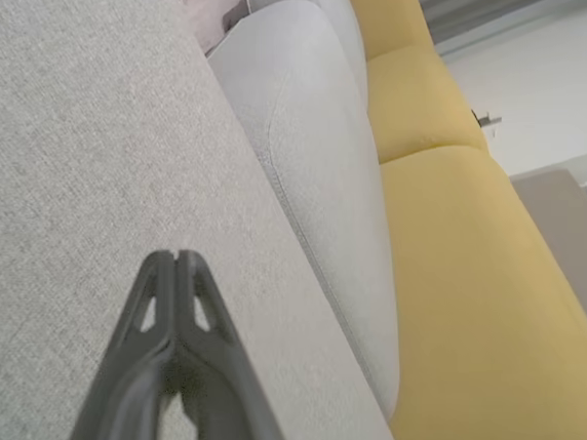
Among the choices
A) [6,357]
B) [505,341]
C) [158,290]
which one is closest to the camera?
[158,290]

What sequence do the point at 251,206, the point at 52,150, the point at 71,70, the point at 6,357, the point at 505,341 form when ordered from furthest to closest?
the point at 505,341 → the point at 251,206 → the point at 71,70 → the point at 52,150 → the point at 6,357

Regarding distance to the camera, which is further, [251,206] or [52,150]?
[251,206]

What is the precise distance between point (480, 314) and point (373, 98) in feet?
4.599

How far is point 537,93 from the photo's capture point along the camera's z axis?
8.212 ft

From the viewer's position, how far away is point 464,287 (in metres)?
1.154

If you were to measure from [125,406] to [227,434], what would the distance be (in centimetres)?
1.4

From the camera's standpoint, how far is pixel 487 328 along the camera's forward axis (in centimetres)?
103.9

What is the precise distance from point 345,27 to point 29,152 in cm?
202.8

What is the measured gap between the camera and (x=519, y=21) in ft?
11.210

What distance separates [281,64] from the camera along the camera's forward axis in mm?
896

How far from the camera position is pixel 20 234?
0.499 ft

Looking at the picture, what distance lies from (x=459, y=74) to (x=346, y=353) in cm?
283.3

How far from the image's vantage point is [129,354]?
73 millimetres

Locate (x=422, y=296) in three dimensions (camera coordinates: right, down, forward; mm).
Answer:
(269, 167, 1170)

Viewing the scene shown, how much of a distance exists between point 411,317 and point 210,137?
0.884 m

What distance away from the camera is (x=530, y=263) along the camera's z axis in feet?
3.864

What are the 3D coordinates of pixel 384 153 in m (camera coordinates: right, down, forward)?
(0.299, -0.229, 1.845)

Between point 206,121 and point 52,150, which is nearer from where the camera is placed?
point 52,150

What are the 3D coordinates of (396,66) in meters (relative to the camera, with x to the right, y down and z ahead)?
(0.474, -0.735, 2.576)

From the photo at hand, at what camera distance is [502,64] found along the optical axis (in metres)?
2.946

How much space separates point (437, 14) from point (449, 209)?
8.523 feet

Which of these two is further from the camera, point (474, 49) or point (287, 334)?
point (474, 49)
